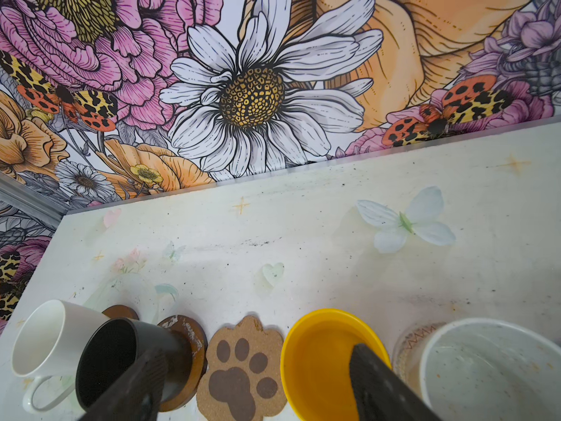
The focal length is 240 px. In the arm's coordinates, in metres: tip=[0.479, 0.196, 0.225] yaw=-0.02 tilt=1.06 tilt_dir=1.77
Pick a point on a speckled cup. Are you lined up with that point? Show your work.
Speckled cup: at (510, 372)
Spot straight below the gripper: (321, 370)
Offset right in the picture ≈ 0.156 m
Offset up in the picture ≈ -0.003 m
Picture right, in the arm's axes = (cos(yaw), sin(yaw)) = (cos(-0.02), sin(-0.02)) = (1.000, -0.020)
Picture up, in the arm's axes = (-sin(yaw), cos(yaw)) = (0.020, 1.000)
Move = offset right * picture right + offset up * picture up = 0.156 * (1.000, -0.020) + (-0.003) * (0.020, 1.000) = (0.156, -0.006) m
Goal = tip + move = (0.479, 0.196) + (0.156, -0.006) = (0.635, 0.190) m
Distance to move = sqrt(0.156^2 + (-0.006)^2) = 0.156 m
Lined up (within 0.02 m)? 0.156 >= 0.02, so no
